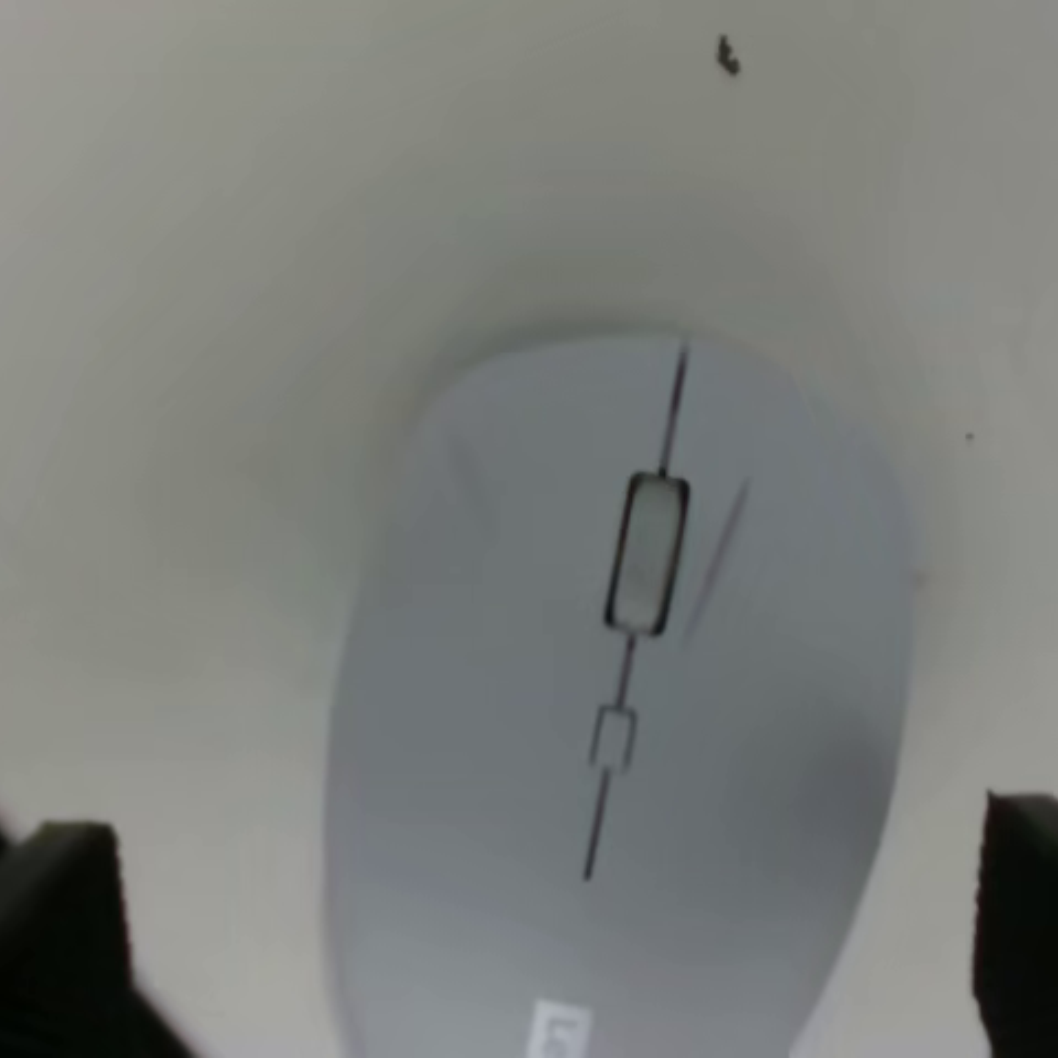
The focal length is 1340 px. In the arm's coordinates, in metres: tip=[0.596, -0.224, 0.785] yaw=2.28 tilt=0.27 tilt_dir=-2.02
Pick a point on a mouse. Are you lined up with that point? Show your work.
Mouse: at (622, 715)
Going straight down, the gripper lands at: (558, 733)
Error right in the image ≈ 0.007 m
Error up in the image ≈ 0.002 m
Image right, in the arm's axes = (cos(yaw), sin(yaw)) = (cos(2.28), sin(2.28)) = (-0.651, 0.759)
Image up, in the arm's axes = (-sin(yaw), cos(yaw)) = (-0.759, -0.651)
Move = error right * image right + error up * image up = 0.007 * (-0.651, 0.759) + 0.002 * (-0.759, -0.651) = (-0.006, 0.004) m
Goal = tip + move = (0.596, -0.224) + (-0.006, 0.004) = (0.590, -0.220) m
Length of the move = sqrt((-0.006)^2 + 0.004^2) = 0.007 m
Lined up (within 0.02 m)? 0.007 < 0.02, so yes
